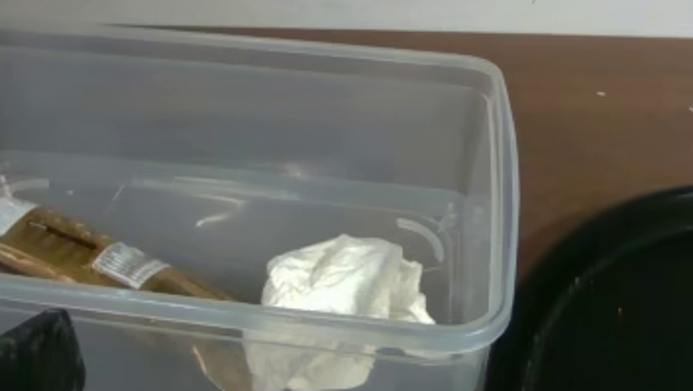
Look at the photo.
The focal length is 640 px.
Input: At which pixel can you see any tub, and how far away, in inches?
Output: column 415, row 83, 13.1 inches
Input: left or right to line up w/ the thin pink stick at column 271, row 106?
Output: Not visible.
